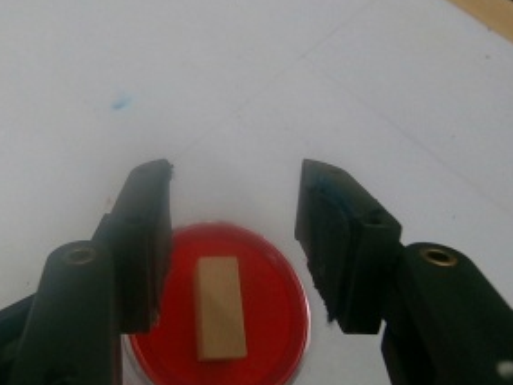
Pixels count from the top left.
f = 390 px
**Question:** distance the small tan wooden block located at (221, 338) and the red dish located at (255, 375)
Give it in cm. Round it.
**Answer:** 3

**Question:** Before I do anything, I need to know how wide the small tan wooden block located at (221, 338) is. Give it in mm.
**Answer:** 16

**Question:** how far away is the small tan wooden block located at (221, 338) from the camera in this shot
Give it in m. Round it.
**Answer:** 0.13

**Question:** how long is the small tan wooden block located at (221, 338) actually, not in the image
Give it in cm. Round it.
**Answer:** 4

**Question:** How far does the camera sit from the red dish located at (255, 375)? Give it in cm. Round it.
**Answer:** 15

